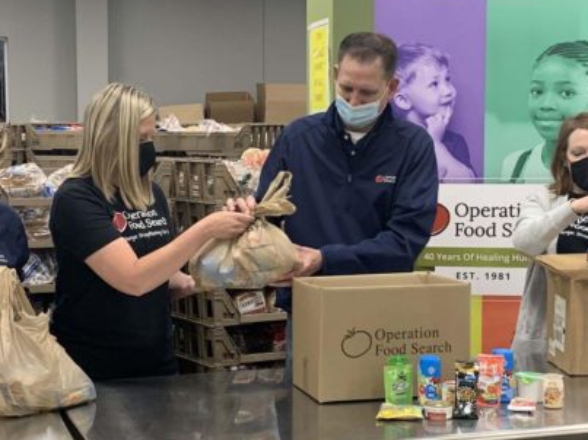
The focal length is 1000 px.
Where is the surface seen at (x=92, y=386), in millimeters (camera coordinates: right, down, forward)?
(-462, 383, 2282)

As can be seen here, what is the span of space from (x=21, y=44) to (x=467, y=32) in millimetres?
8431

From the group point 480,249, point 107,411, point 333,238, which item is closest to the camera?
point 107,411

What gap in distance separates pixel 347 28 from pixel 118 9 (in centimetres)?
794

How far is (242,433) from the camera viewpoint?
2080mm

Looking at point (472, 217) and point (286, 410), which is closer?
point (286, 410)

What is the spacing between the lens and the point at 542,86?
11.5ft

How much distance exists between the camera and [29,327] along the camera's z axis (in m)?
2.17

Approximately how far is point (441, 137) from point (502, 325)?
70cm

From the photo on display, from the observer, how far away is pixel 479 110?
3540 millimetres

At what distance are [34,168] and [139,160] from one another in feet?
5.35

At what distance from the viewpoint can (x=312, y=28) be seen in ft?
13.3

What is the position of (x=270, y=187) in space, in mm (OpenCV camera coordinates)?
(-57, -80, 2448)

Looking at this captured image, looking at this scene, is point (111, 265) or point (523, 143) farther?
point (523, 143)

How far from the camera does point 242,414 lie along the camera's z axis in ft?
7.32

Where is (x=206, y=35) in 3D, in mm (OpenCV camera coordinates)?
(-1024, -2157, 11710)

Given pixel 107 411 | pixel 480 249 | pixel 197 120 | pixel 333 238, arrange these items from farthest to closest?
pixel 197 120 > pixel 480 249 > pixel 333 238 > pixel 107 411

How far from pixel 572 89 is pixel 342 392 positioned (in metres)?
1.70

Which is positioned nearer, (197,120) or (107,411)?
(107,411)

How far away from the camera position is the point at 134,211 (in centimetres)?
244

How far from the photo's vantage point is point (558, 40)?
351 cm

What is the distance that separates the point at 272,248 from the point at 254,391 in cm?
37

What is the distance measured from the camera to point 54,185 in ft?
12.9
